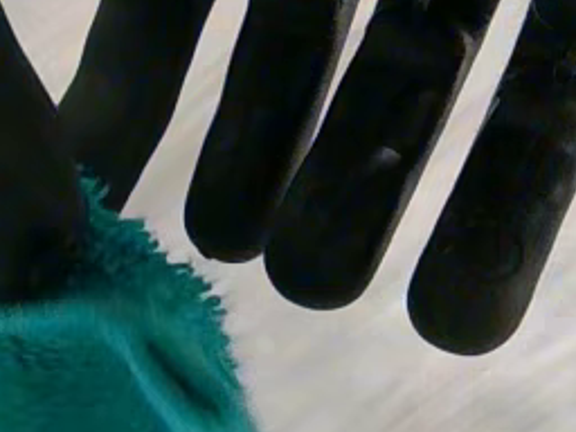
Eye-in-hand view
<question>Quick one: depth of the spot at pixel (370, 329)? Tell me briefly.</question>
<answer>Roughly 58.1 cm from the viewpoint.</answer>
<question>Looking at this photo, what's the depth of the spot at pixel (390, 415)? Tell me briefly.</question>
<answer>The depth is 55.7 cm.</answer>
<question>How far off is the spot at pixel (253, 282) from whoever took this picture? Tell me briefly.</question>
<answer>Its depth is about 59.4 cm.</answer>
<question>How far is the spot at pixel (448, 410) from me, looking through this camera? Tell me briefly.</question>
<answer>I'd say 55.8 cm.</answer>
